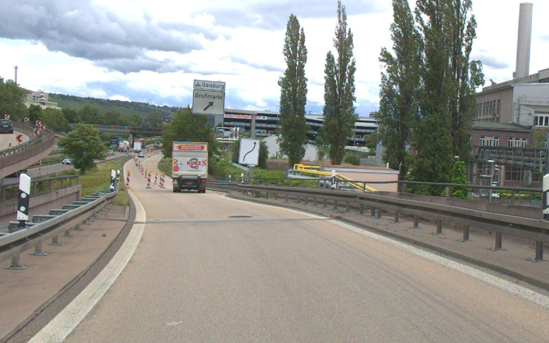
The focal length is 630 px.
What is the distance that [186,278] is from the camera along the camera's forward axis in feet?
28.8

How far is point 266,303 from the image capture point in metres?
7.13

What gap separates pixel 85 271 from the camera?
29.8 ft

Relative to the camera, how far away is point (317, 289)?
795 centimetres

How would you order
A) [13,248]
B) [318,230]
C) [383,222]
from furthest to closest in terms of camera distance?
[383,222] → [318,230] → [13,248]

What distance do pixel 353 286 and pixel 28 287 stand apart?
399cm

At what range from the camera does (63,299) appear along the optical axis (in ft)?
24.2

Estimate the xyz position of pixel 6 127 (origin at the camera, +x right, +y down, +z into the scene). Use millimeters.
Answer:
(-29947, -4691, 71481)

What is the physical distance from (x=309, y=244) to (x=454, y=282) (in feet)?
15.0

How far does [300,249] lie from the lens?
11726mm

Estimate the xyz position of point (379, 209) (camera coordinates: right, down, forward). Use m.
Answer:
(3.36, 1.18, 20.14)

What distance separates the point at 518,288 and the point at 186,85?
161 ft

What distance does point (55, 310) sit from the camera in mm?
7042

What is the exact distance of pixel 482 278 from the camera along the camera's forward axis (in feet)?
27.6

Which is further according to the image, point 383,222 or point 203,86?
point 203,86

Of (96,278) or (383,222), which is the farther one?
(383,222)

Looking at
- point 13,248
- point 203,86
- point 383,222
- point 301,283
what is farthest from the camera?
point 203,86

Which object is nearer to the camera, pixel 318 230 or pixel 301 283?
pixel 301 283

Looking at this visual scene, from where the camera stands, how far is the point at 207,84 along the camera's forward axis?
5476cm

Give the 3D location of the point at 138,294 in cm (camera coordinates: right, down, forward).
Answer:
(-163, 141, 762)

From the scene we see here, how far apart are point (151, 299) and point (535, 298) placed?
4454 millimetres

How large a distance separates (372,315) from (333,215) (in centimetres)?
1281

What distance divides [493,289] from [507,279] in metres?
0.69
